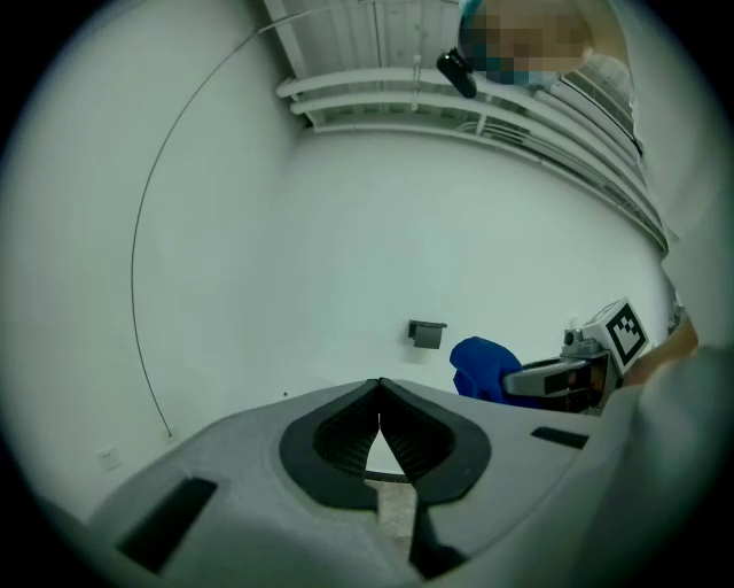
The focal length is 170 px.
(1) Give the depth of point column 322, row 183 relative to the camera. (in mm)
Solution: About 1052 mm.
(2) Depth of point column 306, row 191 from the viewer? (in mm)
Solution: 1058 mm.
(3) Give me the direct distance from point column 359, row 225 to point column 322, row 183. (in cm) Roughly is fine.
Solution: Around 44 cm.
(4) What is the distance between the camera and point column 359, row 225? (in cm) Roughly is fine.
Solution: Looks like 99 cm.
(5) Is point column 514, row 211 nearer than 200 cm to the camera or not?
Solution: Yes.
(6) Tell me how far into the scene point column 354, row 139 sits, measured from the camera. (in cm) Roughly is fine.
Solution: Maybe 108 cm.
